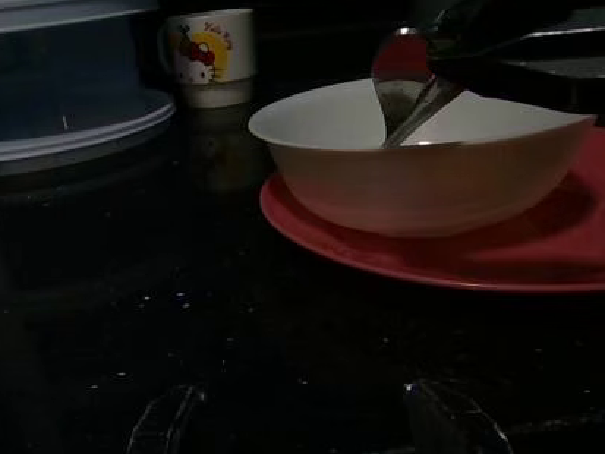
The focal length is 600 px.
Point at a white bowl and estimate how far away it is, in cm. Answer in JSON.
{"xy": [482, 163], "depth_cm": 20.5}
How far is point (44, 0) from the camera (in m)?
0.398
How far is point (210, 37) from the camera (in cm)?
54.1
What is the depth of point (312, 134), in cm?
31.0
